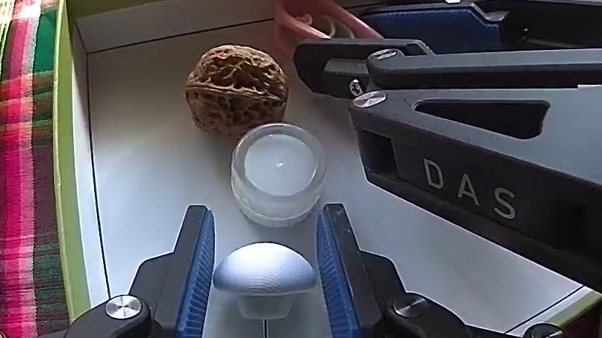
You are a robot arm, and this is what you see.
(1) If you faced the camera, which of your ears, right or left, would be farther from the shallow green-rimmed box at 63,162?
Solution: left
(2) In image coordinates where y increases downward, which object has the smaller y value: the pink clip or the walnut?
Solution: the pink clip
